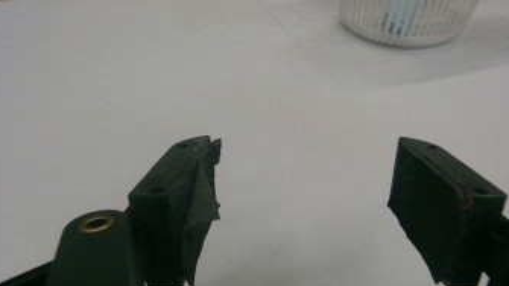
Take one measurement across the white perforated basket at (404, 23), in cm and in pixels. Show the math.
True size: about 10.9 cm
Edges: (344, 23), (465, 23)
Size in the image = 465 - 344 = 121 px
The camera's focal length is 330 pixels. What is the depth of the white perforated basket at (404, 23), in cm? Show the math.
Depth = focal length * true size / size in the image = 330 * 10.9 / 121 = 29.7 cm
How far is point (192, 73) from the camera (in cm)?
24.4
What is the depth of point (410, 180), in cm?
9.9
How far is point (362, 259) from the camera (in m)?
0.152
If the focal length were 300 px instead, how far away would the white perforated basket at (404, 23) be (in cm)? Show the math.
Depth = focal length * true size / size in the image = 300 * 10.9 / 121 = 27.0 cm
